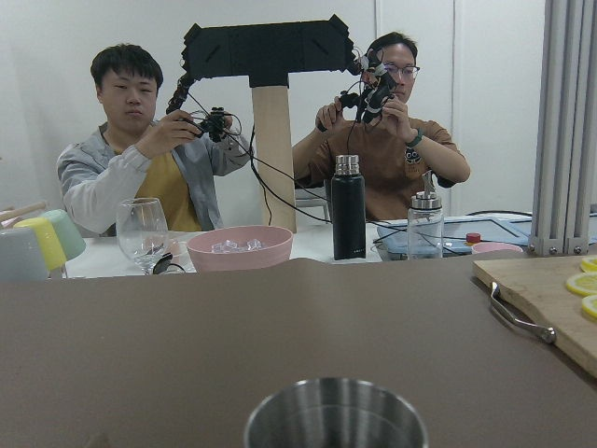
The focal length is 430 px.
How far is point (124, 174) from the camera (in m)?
1.12
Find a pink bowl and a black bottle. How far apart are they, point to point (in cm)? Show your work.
Pink bowl: pixel (215, 237), depth ≈ 86.1 cm
Black bottle: pixel (347, 181), depth ≈ 89.0 cm
Gap across the image ≈ 28.9 cm
Depth gap = 89.0 − 86.1 = 2.9 cm
Total distance = √(gap across the image² + depth gap²) = √(28.9² + 2.9²) = 29.0 cm
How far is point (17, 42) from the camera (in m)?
2.24
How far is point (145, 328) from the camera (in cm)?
44.2
